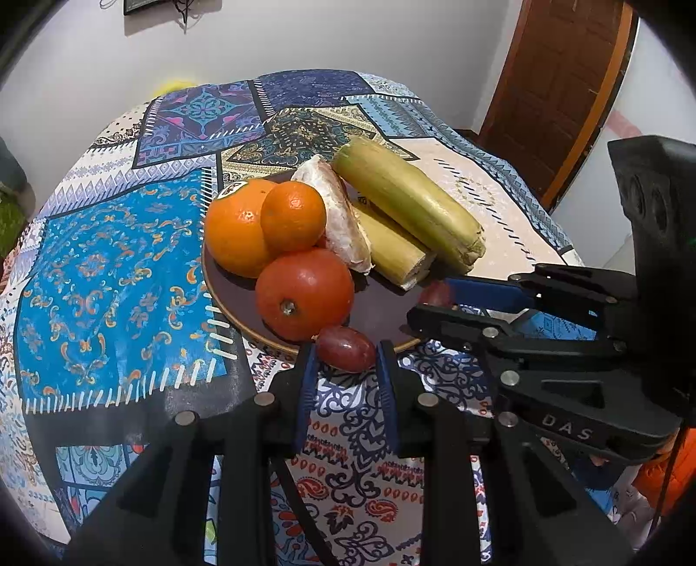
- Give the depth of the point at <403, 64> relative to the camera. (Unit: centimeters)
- 112.1 centimeters
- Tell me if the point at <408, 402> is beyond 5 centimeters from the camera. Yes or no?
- Yes
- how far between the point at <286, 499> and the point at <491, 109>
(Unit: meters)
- 2.309 meters
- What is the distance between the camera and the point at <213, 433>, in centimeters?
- 6.2 centimeters
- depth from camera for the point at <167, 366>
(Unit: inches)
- 5.0 inches
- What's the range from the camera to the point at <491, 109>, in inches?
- 60.1 inches
